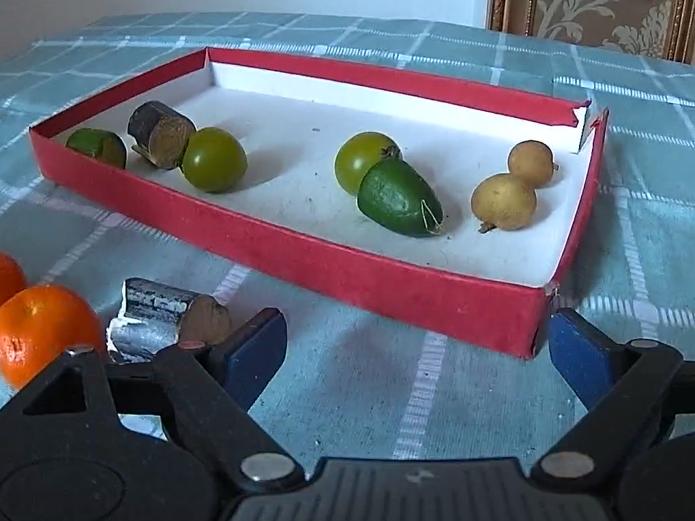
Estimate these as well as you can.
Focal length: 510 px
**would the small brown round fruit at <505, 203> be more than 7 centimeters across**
no

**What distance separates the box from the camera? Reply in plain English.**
The box sits 16.4 centimeters from the camera.

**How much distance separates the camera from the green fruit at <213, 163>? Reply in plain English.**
The depth at the green fruit at <213, 163> is 24.4 centimeters.

